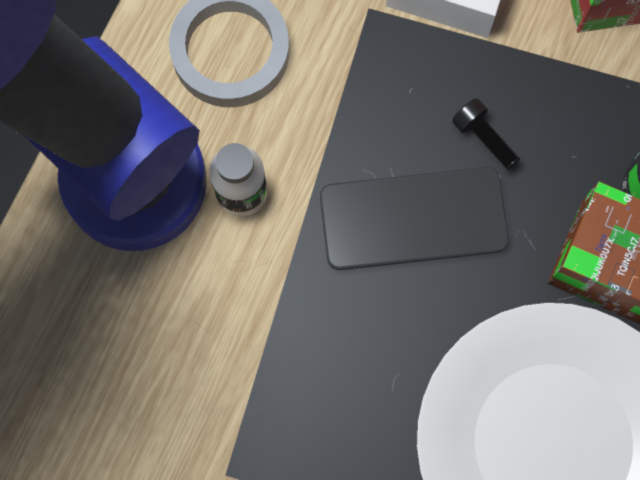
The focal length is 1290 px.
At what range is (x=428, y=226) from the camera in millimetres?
1103

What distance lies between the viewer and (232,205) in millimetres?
1079

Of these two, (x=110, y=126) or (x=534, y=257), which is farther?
(x=534, y=257)

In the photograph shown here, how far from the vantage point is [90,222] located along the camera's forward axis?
107.8cm

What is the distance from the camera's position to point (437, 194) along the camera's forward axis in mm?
1109

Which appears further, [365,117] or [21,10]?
[365,117]

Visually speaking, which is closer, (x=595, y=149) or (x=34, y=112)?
(x=34, y=112)

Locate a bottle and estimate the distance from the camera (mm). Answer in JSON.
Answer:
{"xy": [238, 179], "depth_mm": 1028}

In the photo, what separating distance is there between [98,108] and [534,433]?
467 millimetres

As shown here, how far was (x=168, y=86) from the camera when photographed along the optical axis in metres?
1.141

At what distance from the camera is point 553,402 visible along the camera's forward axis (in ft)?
3.522

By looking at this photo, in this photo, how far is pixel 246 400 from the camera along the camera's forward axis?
3.541 ft

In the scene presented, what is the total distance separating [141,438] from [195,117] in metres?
0.282

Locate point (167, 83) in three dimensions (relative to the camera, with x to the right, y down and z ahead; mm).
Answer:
(-135, -138, 1142)

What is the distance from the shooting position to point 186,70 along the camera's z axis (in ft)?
3.671

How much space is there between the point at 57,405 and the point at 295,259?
9.20 inches

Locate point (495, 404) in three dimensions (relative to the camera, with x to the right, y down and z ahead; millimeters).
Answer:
(146, 136, 1073)

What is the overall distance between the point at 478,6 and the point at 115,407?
1.497ft
